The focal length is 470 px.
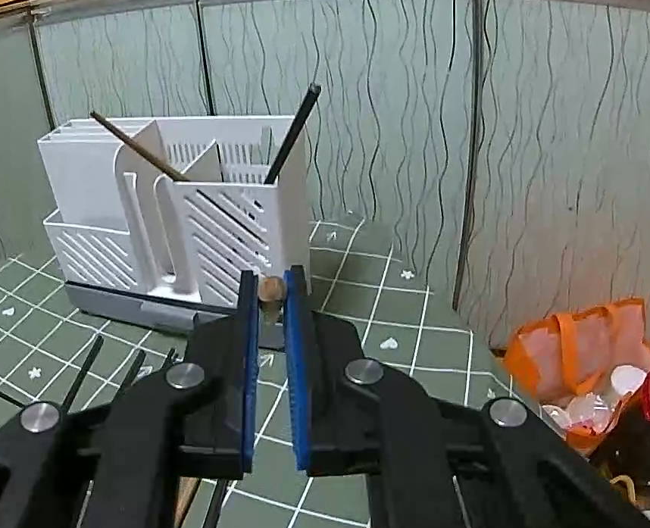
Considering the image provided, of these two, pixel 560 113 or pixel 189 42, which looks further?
pixel 189 42

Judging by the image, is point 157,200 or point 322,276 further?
point 322,276

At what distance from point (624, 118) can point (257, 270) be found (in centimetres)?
57.2

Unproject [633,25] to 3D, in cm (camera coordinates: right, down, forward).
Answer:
(44.7, -29.6, 48.0)

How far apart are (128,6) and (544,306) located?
0.933 metres

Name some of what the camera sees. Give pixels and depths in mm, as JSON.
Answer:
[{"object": "orange bag", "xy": [582, 340], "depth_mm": 636}, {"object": "wooden chopstick", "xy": [270, 291], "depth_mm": 119}, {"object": "holder", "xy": [194, 211], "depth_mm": 338}]

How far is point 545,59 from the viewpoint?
55.1cm

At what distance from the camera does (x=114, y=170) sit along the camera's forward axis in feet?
1.091

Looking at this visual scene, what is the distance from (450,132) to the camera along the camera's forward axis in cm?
67.0

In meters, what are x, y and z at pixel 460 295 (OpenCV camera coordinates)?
(0.245, 0.062, 0.823)

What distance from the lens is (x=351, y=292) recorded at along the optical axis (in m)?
0.476

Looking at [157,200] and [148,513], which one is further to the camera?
[157,200]

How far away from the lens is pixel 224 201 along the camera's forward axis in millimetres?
328

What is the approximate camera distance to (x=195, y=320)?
0.393 meters

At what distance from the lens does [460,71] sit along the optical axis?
2.005ft

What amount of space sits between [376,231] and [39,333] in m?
0.408

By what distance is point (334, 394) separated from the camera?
8.6cm

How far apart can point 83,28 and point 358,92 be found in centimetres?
56.7
